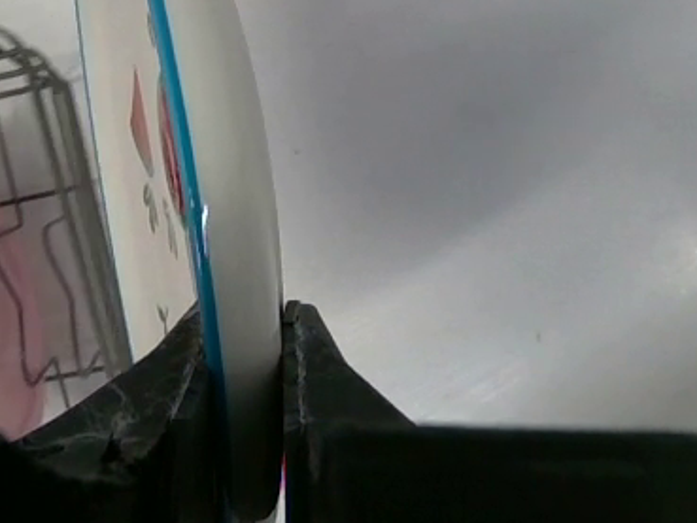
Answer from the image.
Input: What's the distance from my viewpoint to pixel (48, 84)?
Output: Its depth is about 42.6 cm.
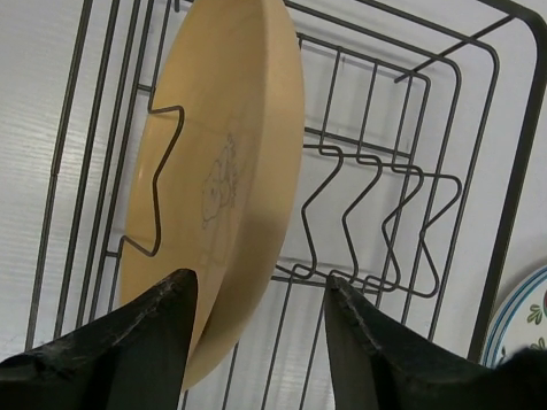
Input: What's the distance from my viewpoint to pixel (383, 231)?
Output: Its depth is about 36.9 cm.
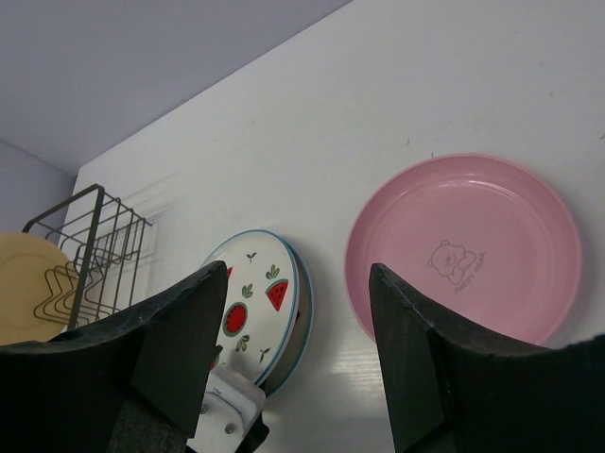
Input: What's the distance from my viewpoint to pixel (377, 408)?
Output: Its depth is about 33.0 cm.
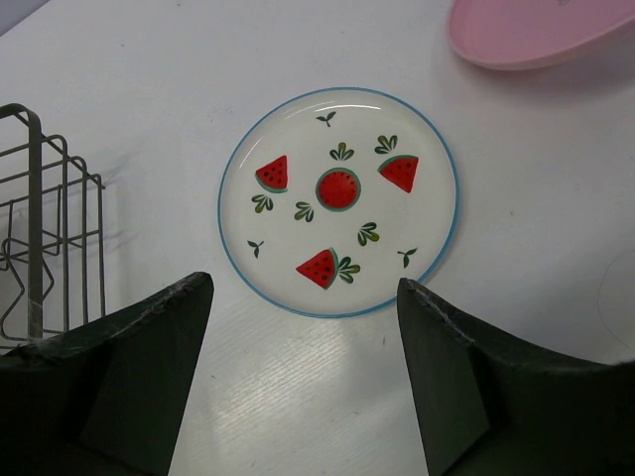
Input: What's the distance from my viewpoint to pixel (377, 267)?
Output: Its depth is about 31.6 cm.
